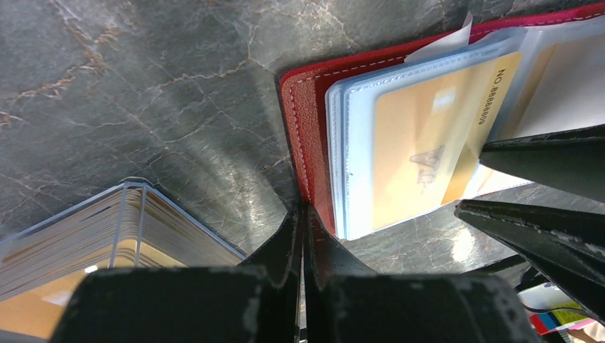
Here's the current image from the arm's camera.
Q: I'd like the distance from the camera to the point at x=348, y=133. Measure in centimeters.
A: I'd estimate 10.5 cm.
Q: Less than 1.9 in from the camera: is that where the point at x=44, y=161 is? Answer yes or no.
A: No
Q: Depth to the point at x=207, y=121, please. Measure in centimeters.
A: The depth is 10.2 cm.
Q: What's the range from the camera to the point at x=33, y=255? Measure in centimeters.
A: About 10.4 cm.
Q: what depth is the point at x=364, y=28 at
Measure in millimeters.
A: Approximately 93 mm.
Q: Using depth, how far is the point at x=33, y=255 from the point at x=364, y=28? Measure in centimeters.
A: My estimate is 13.2 cm.
